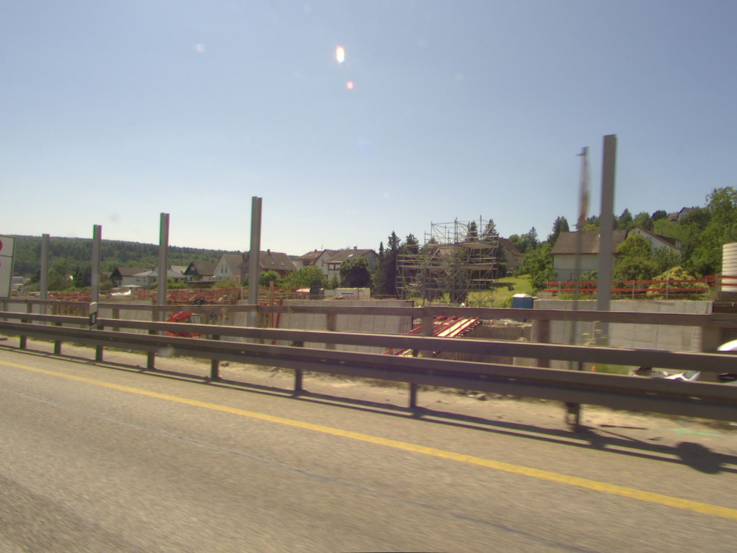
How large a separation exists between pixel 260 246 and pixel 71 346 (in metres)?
5.62

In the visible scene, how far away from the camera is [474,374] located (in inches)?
1063

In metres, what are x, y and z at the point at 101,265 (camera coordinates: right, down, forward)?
(-11.47, -0.45, 20.20)

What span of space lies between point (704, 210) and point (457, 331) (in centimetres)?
5878

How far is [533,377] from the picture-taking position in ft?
75.9

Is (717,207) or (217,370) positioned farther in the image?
(717,207)

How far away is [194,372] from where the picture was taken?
27.7 ft

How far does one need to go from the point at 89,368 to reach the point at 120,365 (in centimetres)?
53

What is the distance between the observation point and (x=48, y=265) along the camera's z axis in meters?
23.1

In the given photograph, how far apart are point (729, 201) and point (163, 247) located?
259 ft

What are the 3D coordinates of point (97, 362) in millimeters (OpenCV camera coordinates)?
(-5644, 1749, 9771)

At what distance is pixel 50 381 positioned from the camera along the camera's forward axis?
25.8ft

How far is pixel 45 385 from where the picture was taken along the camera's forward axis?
7.62 meters

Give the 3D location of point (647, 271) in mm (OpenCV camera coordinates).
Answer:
(34404, -595, 53932)

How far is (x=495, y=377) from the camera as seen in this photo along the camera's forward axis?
2944 centimetres

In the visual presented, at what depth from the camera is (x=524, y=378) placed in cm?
2414

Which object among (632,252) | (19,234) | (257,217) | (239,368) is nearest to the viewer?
(239,368)

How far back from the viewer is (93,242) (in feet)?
65.5

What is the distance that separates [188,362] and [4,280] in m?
10.1

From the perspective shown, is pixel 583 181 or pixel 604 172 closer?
pixel 583 181

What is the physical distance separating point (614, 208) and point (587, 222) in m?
4.15

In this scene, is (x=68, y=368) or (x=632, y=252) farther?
(x=632, y=252)

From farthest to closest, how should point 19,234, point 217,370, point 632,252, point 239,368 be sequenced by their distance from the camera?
point 632,252 → point 19,234 → point 239,368 → point 217,370
